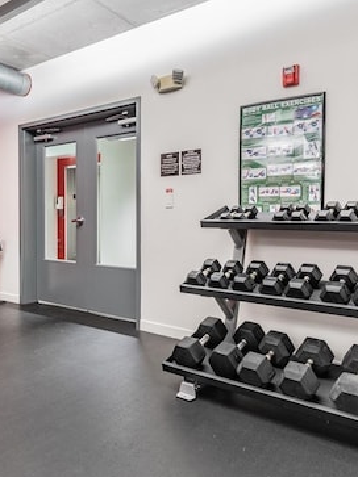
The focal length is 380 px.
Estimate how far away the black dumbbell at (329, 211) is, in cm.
230.7
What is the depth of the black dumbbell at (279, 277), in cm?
243.8
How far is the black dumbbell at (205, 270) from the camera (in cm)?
269.1
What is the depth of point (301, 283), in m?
2.338
